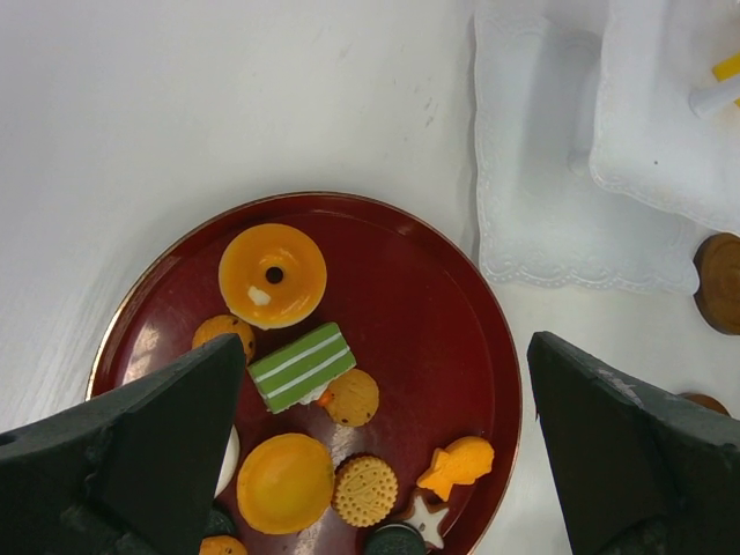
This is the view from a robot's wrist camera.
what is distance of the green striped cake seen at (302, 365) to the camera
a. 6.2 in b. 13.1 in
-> b.
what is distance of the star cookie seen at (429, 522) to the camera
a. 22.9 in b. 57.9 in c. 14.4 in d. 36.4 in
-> c.
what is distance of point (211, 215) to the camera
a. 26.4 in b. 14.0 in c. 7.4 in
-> b.
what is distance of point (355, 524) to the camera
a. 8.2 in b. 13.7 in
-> b.
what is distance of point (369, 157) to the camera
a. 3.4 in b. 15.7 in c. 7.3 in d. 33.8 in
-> b.
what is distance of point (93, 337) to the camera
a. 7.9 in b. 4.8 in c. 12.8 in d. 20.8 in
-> c.
